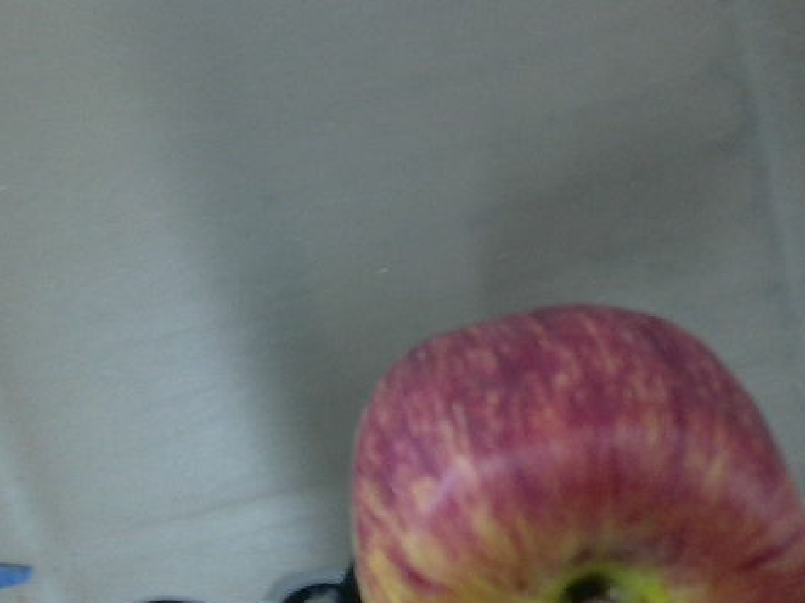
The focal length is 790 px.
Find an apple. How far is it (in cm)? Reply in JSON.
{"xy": [579, 510], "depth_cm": 10.2}
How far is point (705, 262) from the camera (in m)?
0.225
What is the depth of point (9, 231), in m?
0.237
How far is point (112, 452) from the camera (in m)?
0.248
